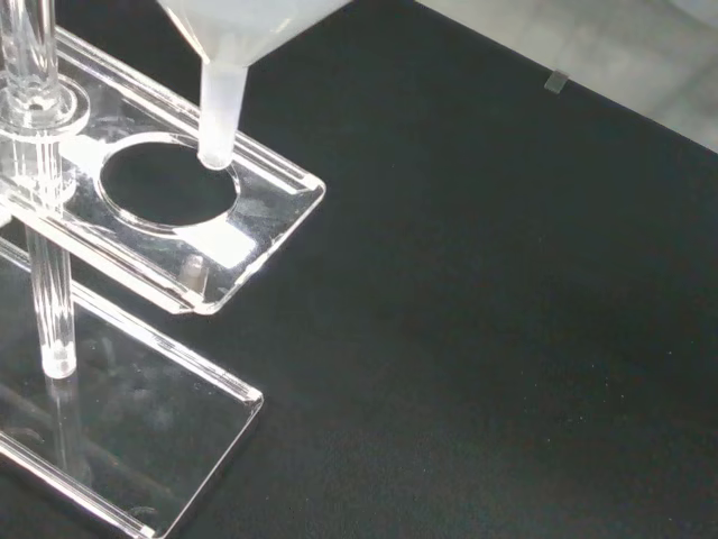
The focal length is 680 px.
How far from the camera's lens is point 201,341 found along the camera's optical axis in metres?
0.404

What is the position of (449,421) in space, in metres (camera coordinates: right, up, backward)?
(0.053, -0.091, -0.414)

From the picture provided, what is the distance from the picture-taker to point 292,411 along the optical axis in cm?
39.0

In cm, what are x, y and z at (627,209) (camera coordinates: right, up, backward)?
(23.3, 5.4, -60.6)

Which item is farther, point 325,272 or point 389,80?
point 389,80

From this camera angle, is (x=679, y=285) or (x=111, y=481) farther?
(x=679, y=285)

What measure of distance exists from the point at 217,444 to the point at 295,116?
30.2cm

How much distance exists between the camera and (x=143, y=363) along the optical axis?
1.250ft

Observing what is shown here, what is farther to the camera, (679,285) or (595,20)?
(595,20)

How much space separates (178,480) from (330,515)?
7.9cm

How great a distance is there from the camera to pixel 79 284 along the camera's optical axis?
1.325 ft

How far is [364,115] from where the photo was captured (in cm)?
59.5

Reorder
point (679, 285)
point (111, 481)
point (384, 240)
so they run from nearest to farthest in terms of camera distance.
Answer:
point (111, 481), point (384, 240), point (679, 285)

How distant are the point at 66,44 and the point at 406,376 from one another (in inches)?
10.44

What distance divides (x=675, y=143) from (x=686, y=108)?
1.61 inches

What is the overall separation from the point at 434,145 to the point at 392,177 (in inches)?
2.68

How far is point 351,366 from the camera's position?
42.1 centimetres

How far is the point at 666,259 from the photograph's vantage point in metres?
0.574

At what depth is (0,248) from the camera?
406mm

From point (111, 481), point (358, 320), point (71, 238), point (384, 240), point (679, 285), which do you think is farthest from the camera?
point (679, 285)

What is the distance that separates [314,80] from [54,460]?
39.3 cm

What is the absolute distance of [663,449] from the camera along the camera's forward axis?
44.4cm

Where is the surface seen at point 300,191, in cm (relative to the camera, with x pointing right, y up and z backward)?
(-2.2, 2.9, -24.8)
